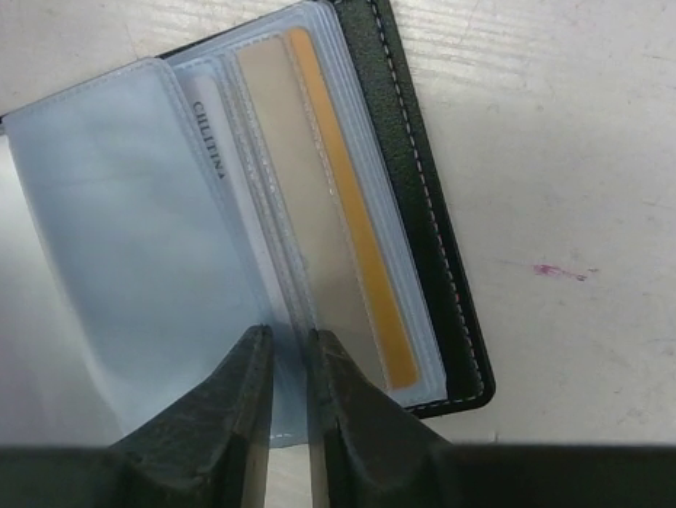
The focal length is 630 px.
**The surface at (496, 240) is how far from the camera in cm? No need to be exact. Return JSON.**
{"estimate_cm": 15}

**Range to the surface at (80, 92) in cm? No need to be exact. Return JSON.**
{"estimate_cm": 15}

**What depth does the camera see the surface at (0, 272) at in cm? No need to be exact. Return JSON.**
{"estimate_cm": 16}

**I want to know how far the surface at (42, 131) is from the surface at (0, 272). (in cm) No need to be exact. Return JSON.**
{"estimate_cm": 4}

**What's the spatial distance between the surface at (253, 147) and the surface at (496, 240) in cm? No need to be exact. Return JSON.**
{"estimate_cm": 6}

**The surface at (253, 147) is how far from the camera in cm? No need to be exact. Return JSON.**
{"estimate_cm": 15}

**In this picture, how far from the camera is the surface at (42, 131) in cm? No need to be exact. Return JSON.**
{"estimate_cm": 15}

